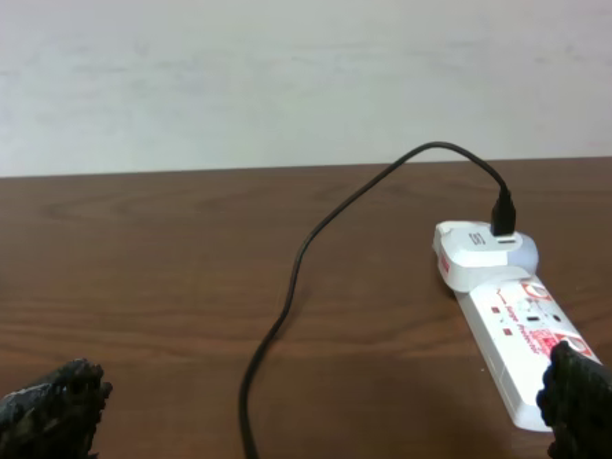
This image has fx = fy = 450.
Operator: i need the depth for the spot at x=288, y=46
Answer in centimetres. Round it. Digits only.
Robot: 54
Operator: Which is farther away in this picture, the spot at x=48, y=418 or the spot at x=469, y=362?
Robot: spot at x=469, y=362
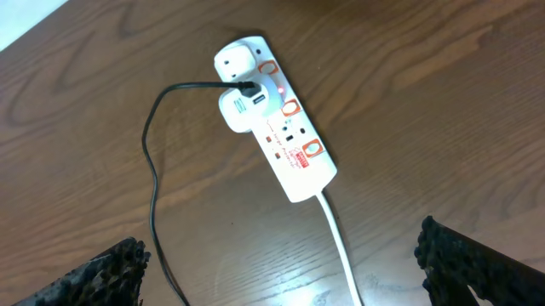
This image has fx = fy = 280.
Operator: i need the depth for the socket at x=277, y=115
Answer in centimetres. Round it. Digits only.
Robot: 32
Operator: Which is farther away in this picture, the spot at x=410, y=79 or the spot at x=163, y=232?
Robot: spot at x=163, y=232
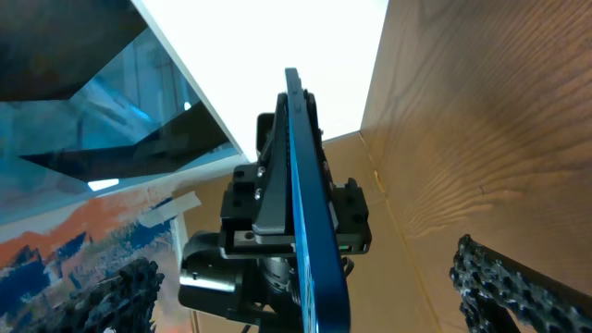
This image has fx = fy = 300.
Operator: i need the depth for the phone at x=310, y=213
Answer in centimetres. Round it. Digits only.
Robot: 9
Operator: Which is farther away in this picture, the spot at x=524, y=129 or the spot at x=435, y=151?
Robot: spot at x=435, y=151
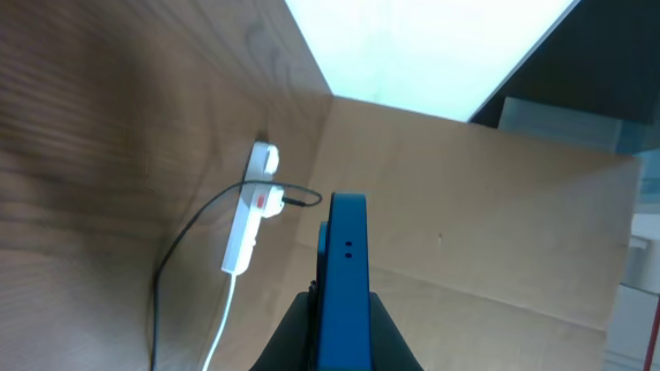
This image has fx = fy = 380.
Operator: i need the depth for the cardboard wall at x=487, y=216
Answer in centimetres. Round it. Digits only.
Robot: 90
Operator: Which is farther away in this picture, the spot at x=541, y=221 or the spot at x=210, y=128?
Robot: spot at x=541, y=221
